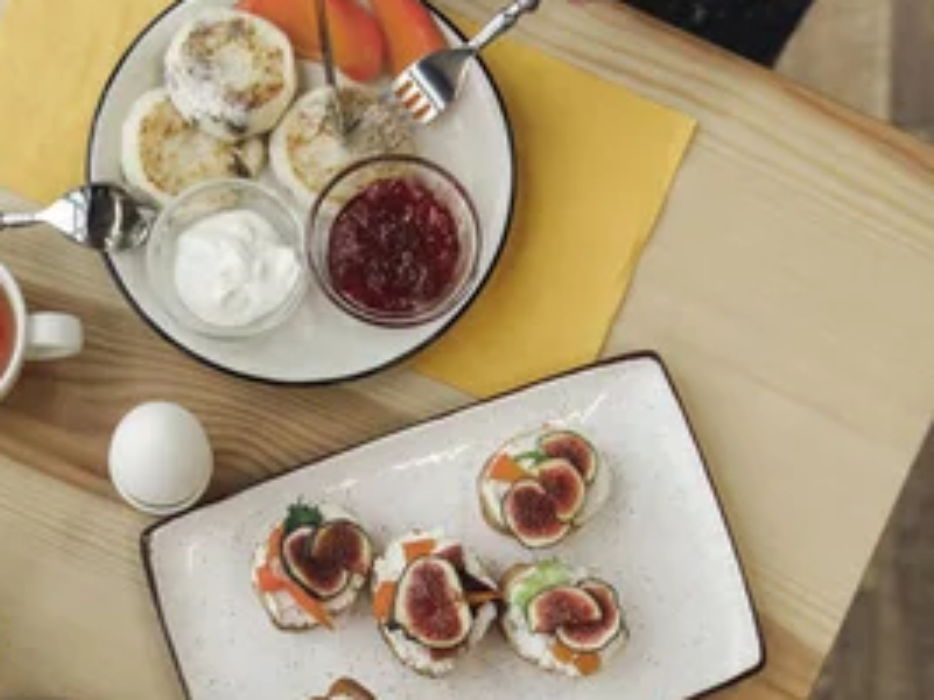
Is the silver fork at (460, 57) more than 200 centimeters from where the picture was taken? no
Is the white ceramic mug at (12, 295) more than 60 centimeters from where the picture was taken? yes
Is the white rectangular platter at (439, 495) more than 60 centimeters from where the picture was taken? yes
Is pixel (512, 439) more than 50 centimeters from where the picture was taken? yes
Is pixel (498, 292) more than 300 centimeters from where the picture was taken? no
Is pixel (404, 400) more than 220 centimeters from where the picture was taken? no
